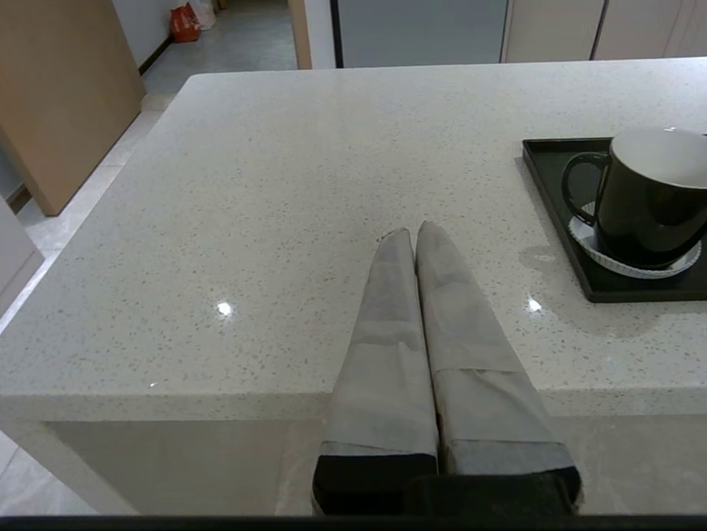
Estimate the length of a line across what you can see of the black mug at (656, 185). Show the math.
Real span ≈ 10.2 cm
Edge pixels: (618, 134), (698, 241)
Span in pixels = √((698 - 618)² + (241 - 134)²) = 134 px
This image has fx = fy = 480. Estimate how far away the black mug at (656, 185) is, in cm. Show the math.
Depth = focal length · real span / span in pixels = 480 · 10.2 / 134 = 36.5 cm
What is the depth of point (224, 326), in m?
0.386
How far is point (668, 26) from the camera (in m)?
1.816
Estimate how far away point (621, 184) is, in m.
0.354
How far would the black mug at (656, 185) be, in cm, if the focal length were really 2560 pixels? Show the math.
Depth = focal length · real span / span in pixels = 2560 · 10.2 / 134 = 194.9 cm
